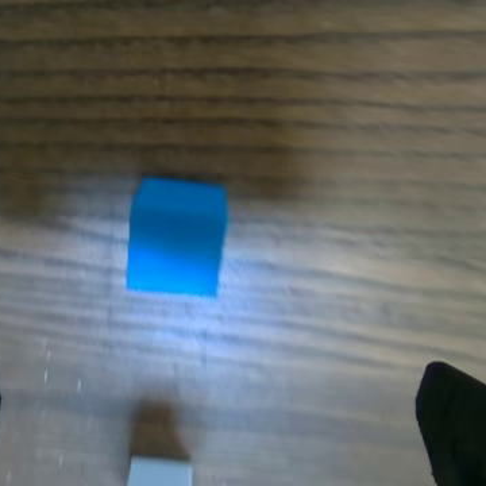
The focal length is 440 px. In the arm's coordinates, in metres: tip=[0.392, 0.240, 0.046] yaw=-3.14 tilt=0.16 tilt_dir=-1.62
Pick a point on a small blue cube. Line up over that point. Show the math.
Small blue cube: pixel (176, 236)
Spot straight below the gripper: (206, 276)
Offset right in the picture ≈ -0.009 m
Offset up in the picture ≈ 0.023 m
Picture right, in the arm's axes = (cos(yaw), sin(yaw)) = (cos(-3.14), sin(-3.14)) = (-1.000, -0.002)
Picture up, in the arm's axes = (-sin(yaw), cos(yaw)) = (0.002, -1.000)
Move = offset right × picture right + offset up × picture up = -0.009 × (-1.000, -0.002) + 0.023 × (0.002, -1.000) = (0.009, -0.023) m
Target = tip + move = (0.392, 0.240) + (0.009, -0.023) = (0.401, 0.217) m
Length of the move = √(0.009² + (-0.023)²) = 0.025 m
Already lined up (within 0.02 m)? 0.025 ≥ 0.02, so no
